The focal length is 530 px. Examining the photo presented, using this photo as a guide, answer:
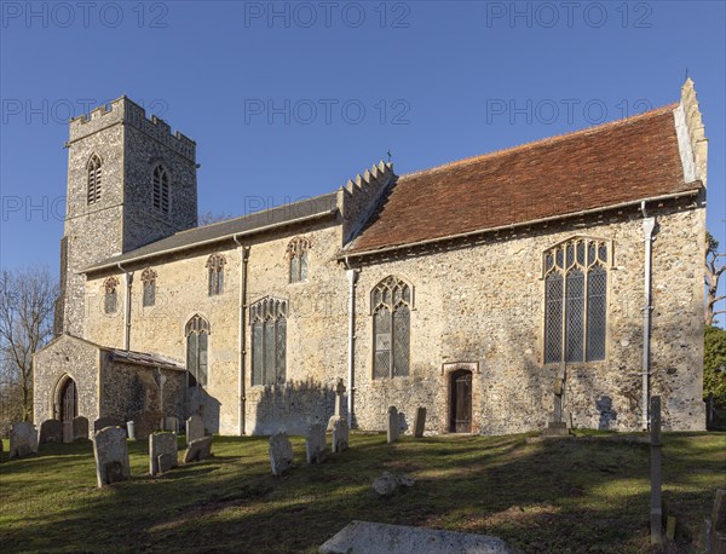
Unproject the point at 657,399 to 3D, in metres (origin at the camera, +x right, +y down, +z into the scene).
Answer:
(3.52, 1.47, 6.32)

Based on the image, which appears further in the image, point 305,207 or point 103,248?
point 103,248

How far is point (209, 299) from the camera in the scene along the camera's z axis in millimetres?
21922

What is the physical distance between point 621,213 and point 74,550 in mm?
13867

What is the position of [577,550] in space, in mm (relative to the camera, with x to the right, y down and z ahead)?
(2360, 3011, 5820)

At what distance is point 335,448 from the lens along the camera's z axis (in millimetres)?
11812

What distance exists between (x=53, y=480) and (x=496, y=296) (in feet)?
39.4

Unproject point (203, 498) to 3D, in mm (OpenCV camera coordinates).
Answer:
(-2640, 3684, 8789)

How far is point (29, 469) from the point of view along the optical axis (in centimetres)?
1255

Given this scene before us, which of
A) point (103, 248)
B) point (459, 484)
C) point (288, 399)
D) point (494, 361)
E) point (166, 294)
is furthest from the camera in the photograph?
point (103, 248)

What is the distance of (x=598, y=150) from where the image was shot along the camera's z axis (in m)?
17.3

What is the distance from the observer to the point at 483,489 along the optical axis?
8.21 m

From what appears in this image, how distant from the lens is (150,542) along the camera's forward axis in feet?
22.7

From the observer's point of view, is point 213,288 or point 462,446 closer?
point 462,446

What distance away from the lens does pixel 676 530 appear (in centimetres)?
611

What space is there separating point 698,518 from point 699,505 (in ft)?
2.15

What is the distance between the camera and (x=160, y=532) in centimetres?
730

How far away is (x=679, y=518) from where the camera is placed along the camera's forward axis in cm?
648

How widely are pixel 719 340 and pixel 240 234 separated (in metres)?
19.8

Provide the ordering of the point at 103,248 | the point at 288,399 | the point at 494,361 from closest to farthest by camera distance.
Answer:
the point at 494,361, the point at 288,399, the point at 103,248

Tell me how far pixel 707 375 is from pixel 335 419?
17116mm

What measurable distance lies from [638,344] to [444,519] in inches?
358

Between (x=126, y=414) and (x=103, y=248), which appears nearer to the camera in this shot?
(x=126, y=414)
